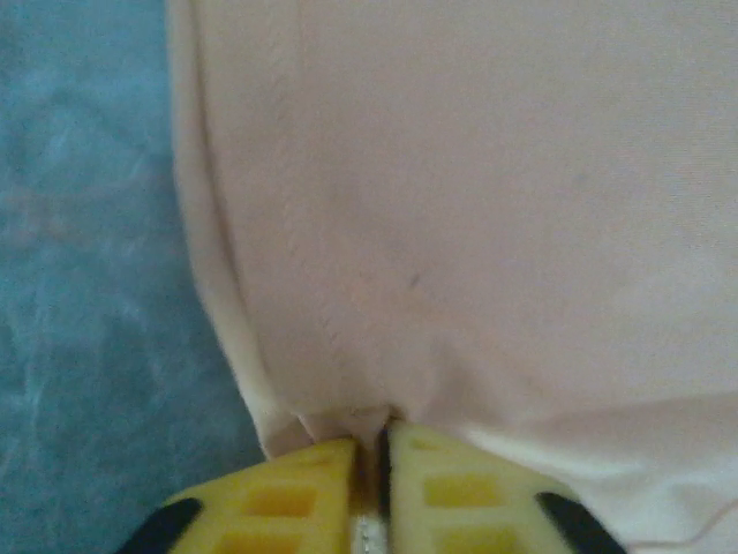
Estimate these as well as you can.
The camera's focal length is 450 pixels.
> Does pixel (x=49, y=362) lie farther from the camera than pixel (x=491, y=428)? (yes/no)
no
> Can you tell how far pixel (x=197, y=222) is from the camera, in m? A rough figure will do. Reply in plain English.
Around 0.08 metres.
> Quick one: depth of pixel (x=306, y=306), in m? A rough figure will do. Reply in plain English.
It's about 0.08 metres away.
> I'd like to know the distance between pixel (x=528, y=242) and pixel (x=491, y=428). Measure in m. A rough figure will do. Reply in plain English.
0.04 metres or so.
